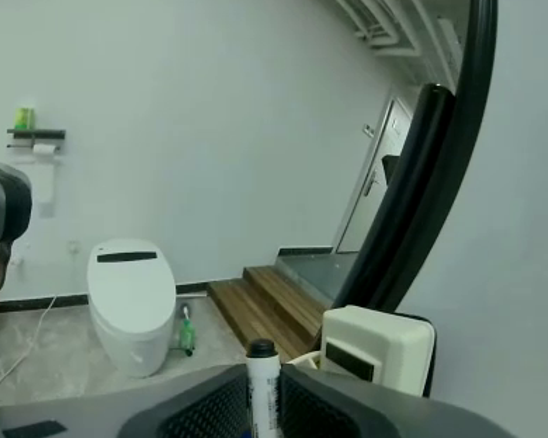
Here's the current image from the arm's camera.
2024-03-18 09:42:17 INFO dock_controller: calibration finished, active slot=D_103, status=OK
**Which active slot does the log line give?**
The active slot is D_103.

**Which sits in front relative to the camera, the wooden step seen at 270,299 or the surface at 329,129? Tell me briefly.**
It looks like the wooden step seen at 270,299 is nearer.

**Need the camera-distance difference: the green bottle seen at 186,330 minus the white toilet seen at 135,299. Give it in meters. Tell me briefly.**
Around 0.25 m deeper.

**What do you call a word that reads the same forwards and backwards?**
A palindrome

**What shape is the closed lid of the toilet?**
The toilet lid is a rounded oval.

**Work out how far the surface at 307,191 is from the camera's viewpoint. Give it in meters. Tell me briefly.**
2.02 m, roughly.

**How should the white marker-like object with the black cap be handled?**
Hold its body gently, keeping it upright

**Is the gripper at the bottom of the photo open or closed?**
Closed around a marker-like object

